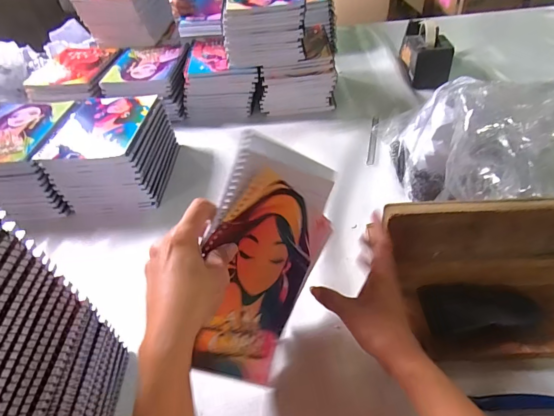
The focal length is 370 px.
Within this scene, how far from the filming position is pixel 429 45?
30.90 inches

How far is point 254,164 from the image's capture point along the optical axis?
0.33 m

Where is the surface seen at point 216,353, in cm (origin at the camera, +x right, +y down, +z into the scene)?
(-5.9, 14.2, 35.6)

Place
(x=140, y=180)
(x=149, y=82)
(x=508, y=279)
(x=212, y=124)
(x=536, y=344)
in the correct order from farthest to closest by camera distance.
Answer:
(x=212, y=124), (x=149, y=82), (x=140, y=180), (x=508, y=279), (x=536, y=344)

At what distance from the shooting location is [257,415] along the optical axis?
15.02 inches

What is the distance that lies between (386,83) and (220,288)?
701 millimetres

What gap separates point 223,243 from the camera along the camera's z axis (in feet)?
1.12

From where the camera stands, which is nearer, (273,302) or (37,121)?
(273,302)

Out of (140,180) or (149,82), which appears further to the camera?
(149,82)

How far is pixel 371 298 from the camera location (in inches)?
13.62

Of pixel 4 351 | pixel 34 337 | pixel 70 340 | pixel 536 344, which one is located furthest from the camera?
pixel 536 344

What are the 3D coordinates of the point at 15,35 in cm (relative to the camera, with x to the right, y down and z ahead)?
(-125.6, -82.9, 175.2)

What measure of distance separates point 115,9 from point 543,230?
0.92 m

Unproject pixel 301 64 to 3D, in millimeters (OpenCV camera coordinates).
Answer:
(50, -293, 744)

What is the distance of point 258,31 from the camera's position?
69.9cm

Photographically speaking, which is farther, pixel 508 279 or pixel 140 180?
pixel 140 180

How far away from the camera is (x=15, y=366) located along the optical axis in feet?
0.86

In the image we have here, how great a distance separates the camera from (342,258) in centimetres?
51.8

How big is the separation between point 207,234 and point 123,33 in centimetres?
76.1

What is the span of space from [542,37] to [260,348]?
149.2 centimetres

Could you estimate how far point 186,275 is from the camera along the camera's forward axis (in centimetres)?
27.6

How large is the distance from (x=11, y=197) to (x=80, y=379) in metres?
0.40

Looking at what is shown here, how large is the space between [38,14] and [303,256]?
2.30 m
